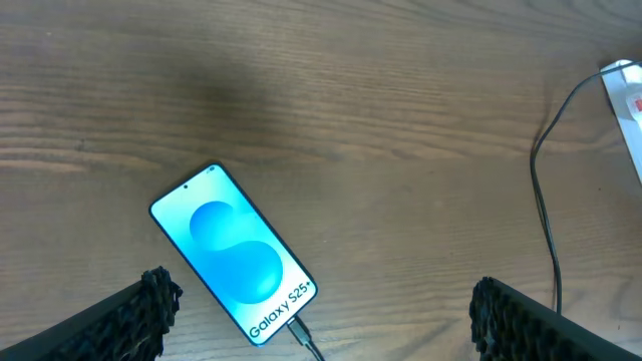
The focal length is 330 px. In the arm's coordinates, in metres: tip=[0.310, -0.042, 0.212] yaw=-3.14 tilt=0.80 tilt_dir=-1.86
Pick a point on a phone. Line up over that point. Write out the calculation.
Phone: at (237, 259)
Spot straight below the gripper: (254, 286)
Offset right in the picture: about -0.016 m
Offset up in the picture: about 0.022 m
Picture right, in the arm's axes = (cos(yaw), sin(yaw)) = (cos(-3.14), sin(-3.14)) = (-1.000, -0.002)
Picture up, in the arm's axes = (-sin(yaw), cos(yaw)) = (0.002, -1.000)
Move = offset right * picture right + offset up * picture up = -0.016 * (-1.000, -0.002) + 0.022 * (0.002, -1.000) = (0.016, -0.022) m
Goal = tip + move = (0.310, -0.042) + (0.016, -0.022) = (0.326, -0.064) m
Length of the move = sqrt(0.016^2 + (-0.022)^2) = 0.027 m
Lined up before the move (within 0.02 m)? 0.027 >= 0.02, so no
